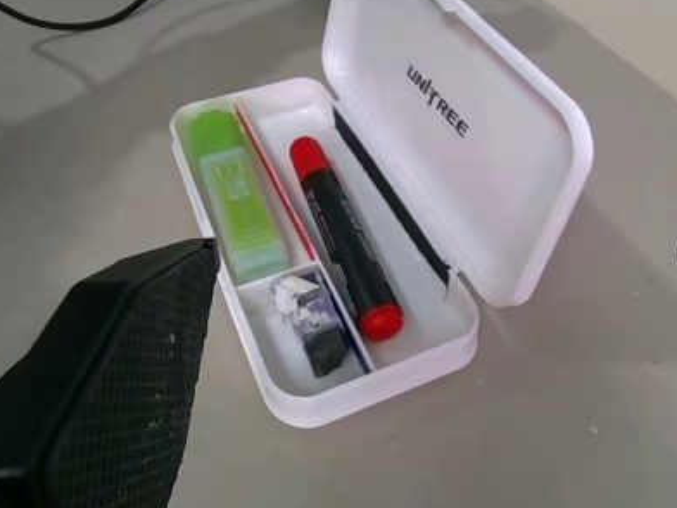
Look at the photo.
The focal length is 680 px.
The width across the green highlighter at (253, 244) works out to 2.2 centimetres.
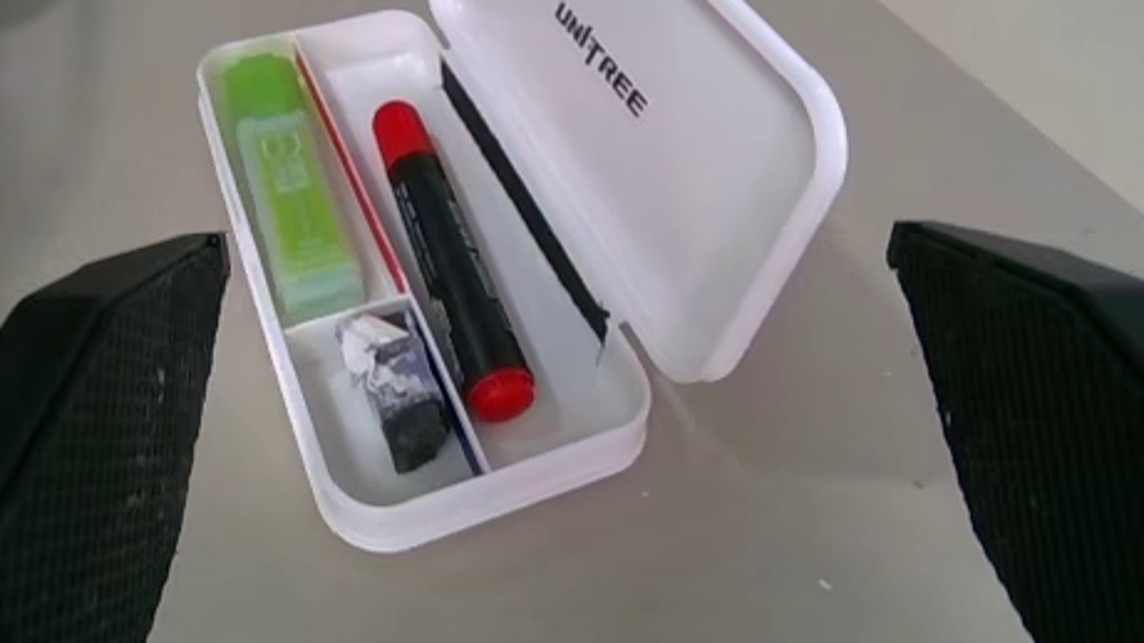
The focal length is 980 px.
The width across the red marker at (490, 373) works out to 1.7 centimetres.
